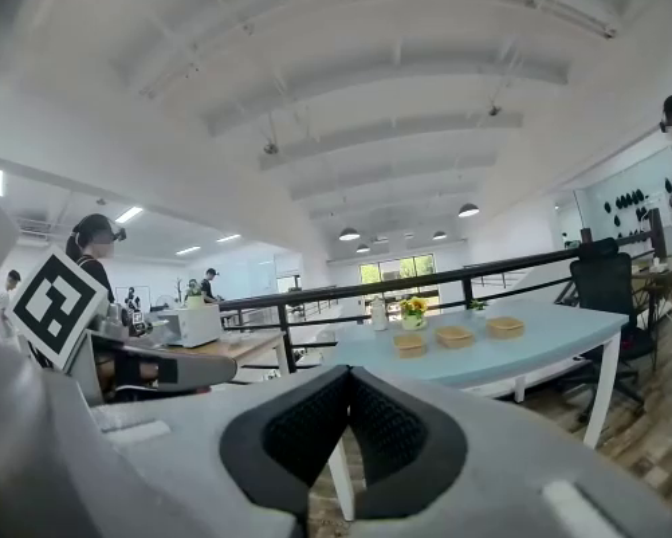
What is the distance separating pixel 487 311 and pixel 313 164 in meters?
4.179

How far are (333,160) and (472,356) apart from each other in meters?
4.305

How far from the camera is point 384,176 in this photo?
14.693 ft

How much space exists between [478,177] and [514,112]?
2.047 metres

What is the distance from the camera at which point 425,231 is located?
6.334m

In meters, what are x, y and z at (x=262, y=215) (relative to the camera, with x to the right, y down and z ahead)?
(-1.628, -1.173, 4.288)

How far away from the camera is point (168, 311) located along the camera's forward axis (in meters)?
1.154

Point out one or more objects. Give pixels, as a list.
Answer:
- containers (454, 337)

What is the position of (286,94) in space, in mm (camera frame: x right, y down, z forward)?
(-689, -2290, 2165)

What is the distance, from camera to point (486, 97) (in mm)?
2230

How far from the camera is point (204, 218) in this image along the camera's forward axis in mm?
2986

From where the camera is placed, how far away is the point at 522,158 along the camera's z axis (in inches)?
115.98

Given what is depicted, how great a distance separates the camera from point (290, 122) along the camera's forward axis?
284.5 centimetres

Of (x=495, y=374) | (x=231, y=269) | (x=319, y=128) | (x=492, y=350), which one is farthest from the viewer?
(x=231, y=269)

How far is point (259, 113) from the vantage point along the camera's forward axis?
232.7 centimetres

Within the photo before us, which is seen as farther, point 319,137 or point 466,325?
point 319,137

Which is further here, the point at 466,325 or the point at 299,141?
the point at 299,141

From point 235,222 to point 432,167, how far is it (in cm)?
444.3
